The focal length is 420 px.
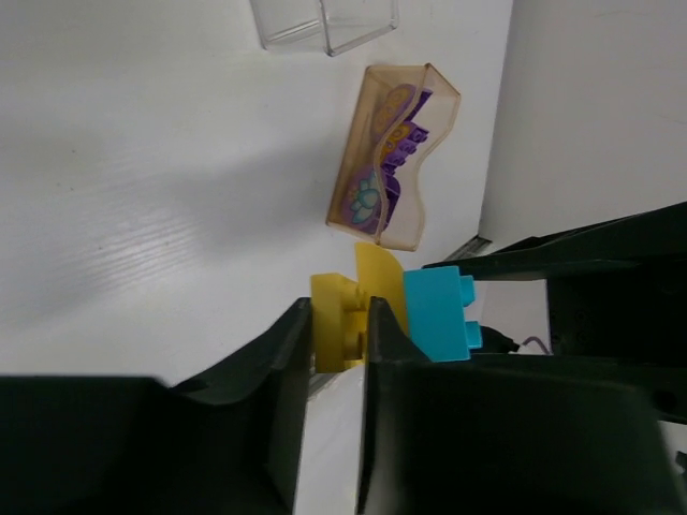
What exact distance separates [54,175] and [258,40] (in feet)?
0.519

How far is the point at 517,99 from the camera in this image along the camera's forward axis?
0.696 meters

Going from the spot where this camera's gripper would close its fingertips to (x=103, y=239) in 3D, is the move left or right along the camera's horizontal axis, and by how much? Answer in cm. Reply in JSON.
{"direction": "left", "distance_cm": 13.5}

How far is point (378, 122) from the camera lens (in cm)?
40.5

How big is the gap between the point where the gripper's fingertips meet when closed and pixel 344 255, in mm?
298

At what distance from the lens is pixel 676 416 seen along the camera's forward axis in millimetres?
139

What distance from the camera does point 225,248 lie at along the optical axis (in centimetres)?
32.1

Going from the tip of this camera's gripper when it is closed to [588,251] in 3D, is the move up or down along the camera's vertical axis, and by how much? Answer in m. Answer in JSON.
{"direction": "up", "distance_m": 0.020}

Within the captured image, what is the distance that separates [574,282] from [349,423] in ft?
1.428

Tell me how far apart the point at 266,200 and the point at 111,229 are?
122 millimetres

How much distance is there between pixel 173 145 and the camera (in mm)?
263

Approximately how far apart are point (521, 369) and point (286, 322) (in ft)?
0.305

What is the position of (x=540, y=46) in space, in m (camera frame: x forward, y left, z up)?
(0.647, -0.305, 0.333)

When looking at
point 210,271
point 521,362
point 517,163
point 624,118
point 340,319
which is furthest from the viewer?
point 517,163

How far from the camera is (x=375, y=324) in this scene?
11.4 centimetres

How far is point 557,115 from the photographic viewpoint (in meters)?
0.667

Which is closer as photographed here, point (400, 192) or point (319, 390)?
point (400, 192)

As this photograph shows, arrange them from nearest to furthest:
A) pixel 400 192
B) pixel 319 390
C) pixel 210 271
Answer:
pixel 210 271 → pixel 400 192 → pixel 319 390

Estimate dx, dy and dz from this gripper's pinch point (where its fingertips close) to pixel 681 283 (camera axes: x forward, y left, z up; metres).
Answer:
(0.009, -0.135, 0.008)

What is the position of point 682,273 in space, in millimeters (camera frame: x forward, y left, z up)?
(159, -129, -4)

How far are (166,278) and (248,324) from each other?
3.78 inches

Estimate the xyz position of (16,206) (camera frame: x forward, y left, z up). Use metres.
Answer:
(0.209, 0.164, 0.027)

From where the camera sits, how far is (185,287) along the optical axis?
30.1 cm

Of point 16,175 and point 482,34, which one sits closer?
point 16,175

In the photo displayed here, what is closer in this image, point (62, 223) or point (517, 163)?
point (62, 223)

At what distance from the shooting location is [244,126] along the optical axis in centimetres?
30.0

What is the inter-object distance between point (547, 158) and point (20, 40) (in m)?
0.710
